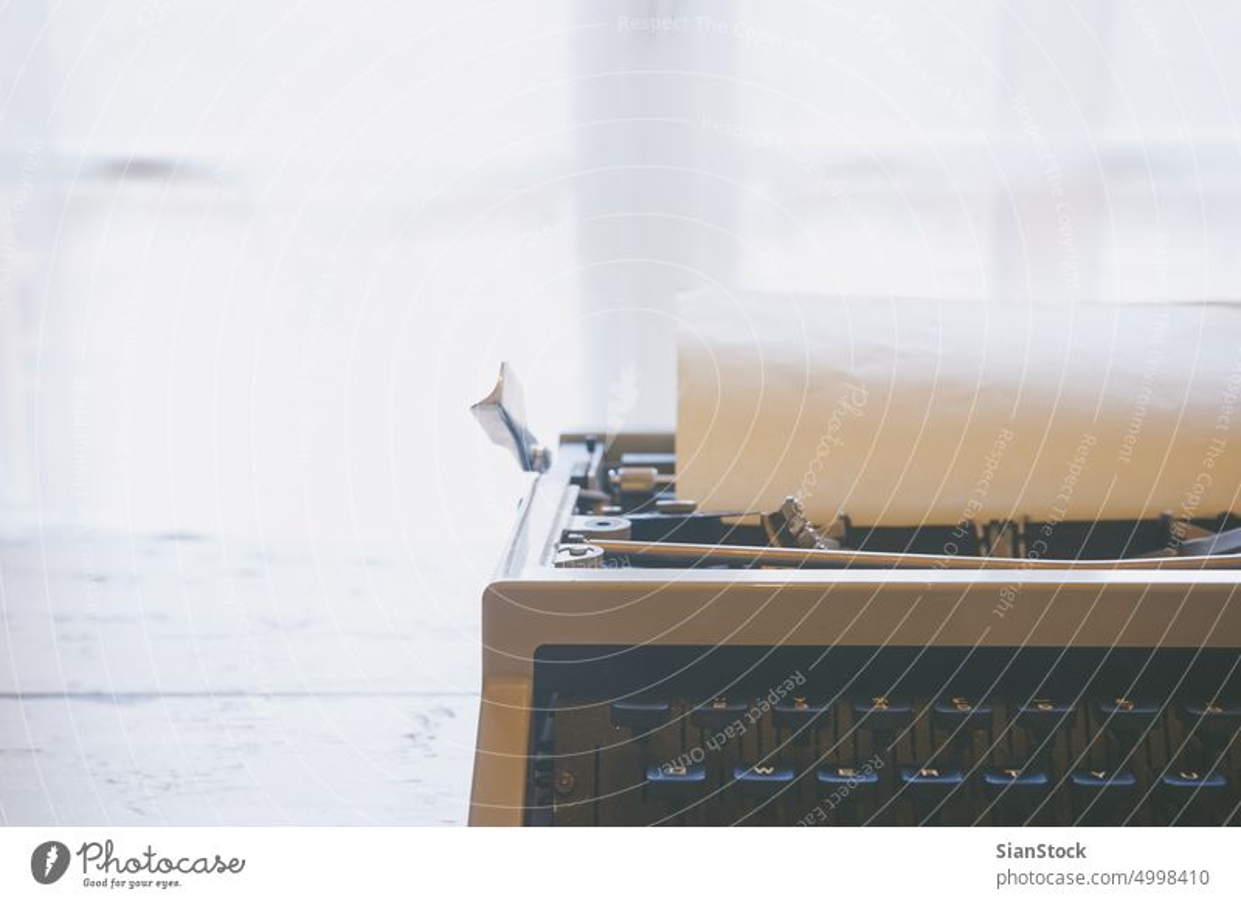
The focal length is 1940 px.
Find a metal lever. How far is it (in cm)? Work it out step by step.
Position in the image: (511, 421)
Endpoints: (500, 365), (532, 469)
Apparent size = √((532 - 500)² + (469 - 365)²) = 109 px
Real size ≈ 3.0 cm
Distance = focal length × real size / apparent size = 1940 × 3.0 / 109 = 53.4 cm
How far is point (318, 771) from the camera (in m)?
0.538
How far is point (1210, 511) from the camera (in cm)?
50.7
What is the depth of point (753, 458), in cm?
51.2
